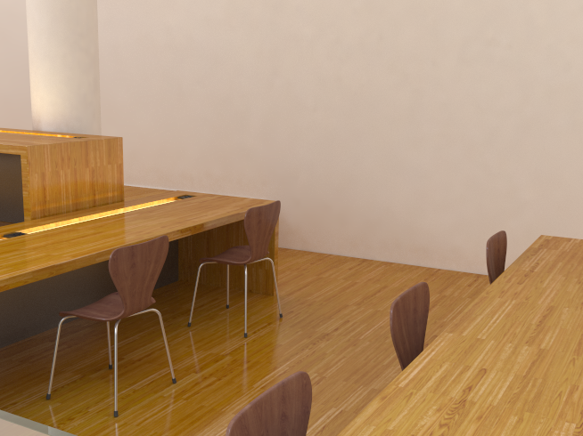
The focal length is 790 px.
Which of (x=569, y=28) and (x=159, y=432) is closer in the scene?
(x=159, y=432)

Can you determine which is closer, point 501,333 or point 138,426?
point 501,333

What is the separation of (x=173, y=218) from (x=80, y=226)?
0.51 meters

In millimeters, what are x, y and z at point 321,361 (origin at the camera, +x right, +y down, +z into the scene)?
(148, 712, 3873)

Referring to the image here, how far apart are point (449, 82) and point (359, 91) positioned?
686mm

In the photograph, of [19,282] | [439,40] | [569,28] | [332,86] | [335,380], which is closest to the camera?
[19,282]

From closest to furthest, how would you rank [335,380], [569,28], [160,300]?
1. [335,380]
2. [160,300]
3. [569,28]

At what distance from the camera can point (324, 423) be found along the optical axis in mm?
3182

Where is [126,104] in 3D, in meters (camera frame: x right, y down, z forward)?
(-1.42, -0.97, 6.90)

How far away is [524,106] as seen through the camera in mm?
5395

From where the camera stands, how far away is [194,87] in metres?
6.56

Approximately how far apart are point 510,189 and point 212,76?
100 inches

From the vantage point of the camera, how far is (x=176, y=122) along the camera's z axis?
22.0ft

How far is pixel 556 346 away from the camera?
2.36 meters

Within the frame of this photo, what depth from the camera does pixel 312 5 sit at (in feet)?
19.7

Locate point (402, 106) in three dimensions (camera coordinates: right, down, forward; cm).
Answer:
(81, -81, 579)

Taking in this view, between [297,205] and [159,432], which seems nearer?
[159,432]

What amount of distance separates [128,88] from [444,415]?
5.54 m

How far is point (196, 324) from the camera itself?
441 centimetres

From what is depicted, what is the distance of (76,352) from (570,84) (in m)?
3.56

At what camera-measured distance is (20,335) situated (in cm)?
408

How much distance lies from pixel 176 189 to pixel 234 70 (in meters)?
1.15

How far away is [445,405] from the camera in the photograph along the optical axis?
1.91 metres
